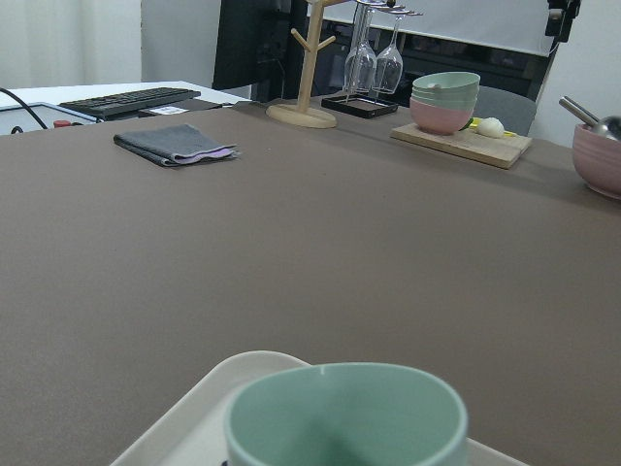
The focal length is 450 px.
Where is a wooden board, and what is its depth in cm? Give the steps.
Position in the image: (501, 152)
Edges: (391, 136), (521, 153)
Apparent size = √((521 − 391)² + (153 − 136)²) = 131 px
True size ≈ 26.0 cm
Depth = focal length × true size ÷ apparent size = 450 × 26.0 ÷ 131 = 89.3 cm
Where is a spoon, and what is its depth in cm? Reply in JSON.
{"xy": [606, 126], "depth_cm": 77.4}
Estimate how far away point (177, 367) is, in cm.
26.4
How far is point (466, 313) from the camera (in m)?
0.37
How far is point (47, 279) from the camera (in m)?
0.32
